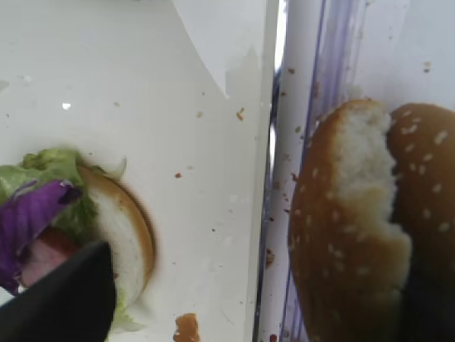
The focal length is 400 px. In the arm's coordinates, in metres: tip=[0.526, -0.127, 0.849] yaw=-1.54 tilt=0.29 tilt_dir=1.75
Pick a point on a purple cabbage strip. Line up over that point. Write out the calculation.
Purple cabbage strip: pixel (17, 221)
Where the gripper would land: (283, 168)
Error right in the picture ≈ -0.109 m
Error up in the picture ≈ -0.019 m
Picture right, in the arm's axes = (cos(yaw), sin(yaw)) = (cos(-1.54), sin(-1.54)) = (0.031, -1.000)
Picture up, in the arm's axes = (-sin(yaw), cos(yaw)) = (1.000, 0.031)
Move = error right * picture right + error up * picture up = -0.109 * (0.031, -1.000) + (-0.019) * (1.000, 0.031) = (-0.022, 0.108) m
Goal = tip + move = (0.526, -0.127) + (-0.022, 0.108) = (0.504, -0.019) m
Distance to move = sqrt((-0.022)^2 + 0.108^2) = 0.110 m
Lined up before the move (within 0.02 m)? 0.110 >= 0.02, so no
